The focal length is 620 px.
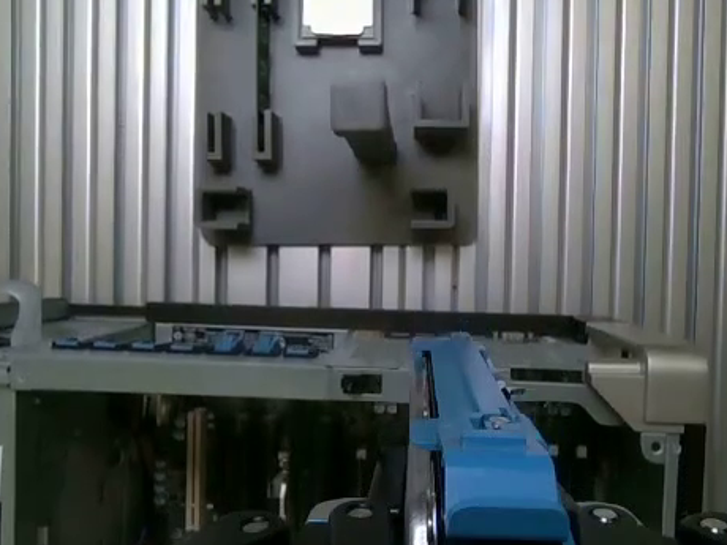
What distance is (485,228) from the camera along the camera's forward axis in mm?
462

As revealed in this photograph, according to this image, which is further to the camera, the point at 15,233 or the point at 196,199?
the point at 15,233

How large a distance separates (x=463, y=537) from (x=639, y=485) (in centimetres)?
29.5

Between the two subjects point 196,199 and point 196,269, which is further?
point 196,269

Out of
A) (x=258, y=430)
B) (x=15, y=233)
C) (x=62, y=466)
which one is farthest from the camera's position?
(x=15, y=233)

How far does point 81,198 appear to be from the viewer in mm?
487

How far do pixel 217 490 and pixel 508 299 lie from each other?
25.8 centimetres

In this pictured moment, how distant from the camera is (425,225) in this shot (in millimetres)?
422

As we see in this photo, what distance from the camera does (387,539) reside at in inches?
3.61

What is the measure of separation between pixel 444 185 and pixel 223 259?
6.93 inches

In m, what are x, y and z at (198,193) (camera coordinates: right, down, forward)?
(-0.112, -0.054, 0.435)

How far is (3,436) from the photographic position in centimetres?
32.1

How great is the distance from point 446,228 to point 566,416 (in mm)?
162

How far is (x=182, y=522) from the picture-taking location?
1.518 ft

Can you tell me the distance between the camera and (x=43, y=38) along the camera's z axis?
1.603 ft

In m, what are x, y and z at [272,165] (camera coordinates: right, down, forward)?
(-0.067, -0.080, 0.467)

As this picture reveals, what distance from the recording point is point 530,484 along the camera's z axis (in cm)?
9.7

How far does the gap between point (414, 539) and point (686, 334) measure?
0.421 metres

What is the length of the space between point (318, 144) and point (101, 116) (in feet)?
0.551

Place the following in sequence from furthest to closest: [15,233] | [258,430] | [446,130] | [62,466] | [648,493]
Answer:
[15,233] > [258,430] > [446,130] > [62,466] > [648,493]

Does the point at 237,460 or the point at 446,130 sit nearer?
the point at 446,130

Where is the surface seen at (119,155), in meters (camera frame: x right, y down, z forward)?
(-0.184, -0.089, 0.485)

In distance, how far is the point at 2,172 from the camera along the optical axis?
49.2 centimetres
